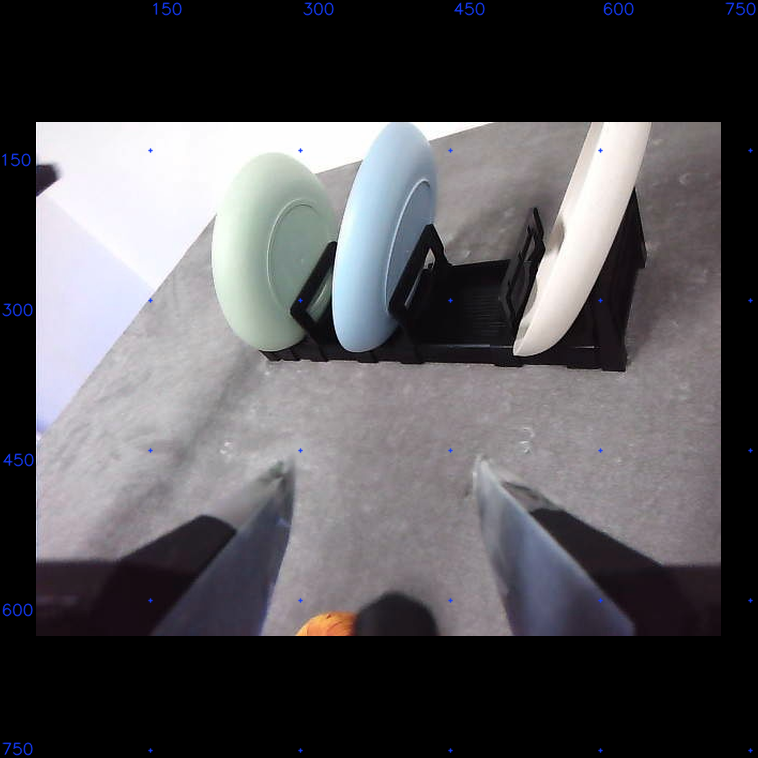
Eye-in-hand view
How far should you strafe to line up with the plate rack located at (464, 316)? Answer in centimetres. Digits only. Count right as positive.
7.5

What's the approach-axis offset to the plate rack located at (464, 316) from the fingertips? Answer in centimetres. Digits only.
33.8

